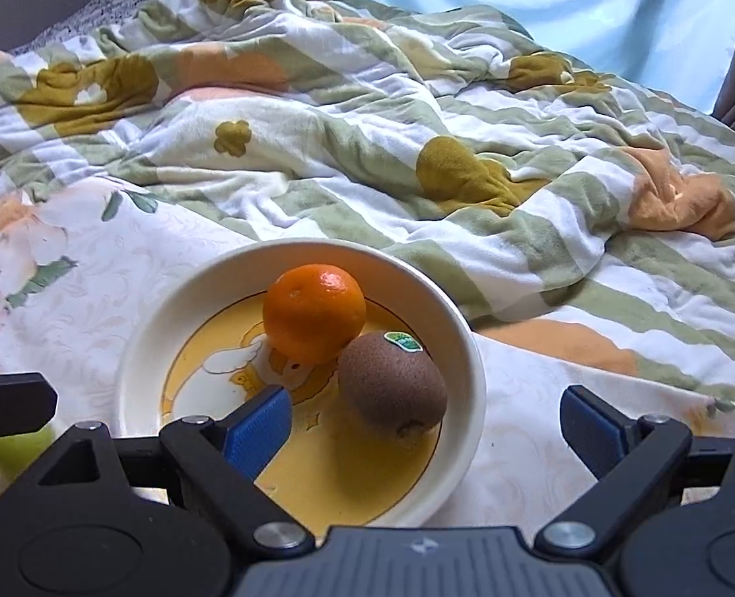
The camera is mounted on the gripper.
> How much distance separates the camera from the green fruit near (17, 455) (millimeters)? No need to be exact.
203 mm
> Is the gap between the camera and the brown kiwi near (393, 387) smaller than 100 mm?
no
> Which one is closer to the lens, pixel (187, 268) or pixel (524, 494), in this image?
pixel (524, 494)
> what is distance of pixel (238, 220) to the camera
In millimeters, please. No need to be exact.
624 mm
> Tell me if pixel (210, 134) is nearer to the camera than 300 mm.
no
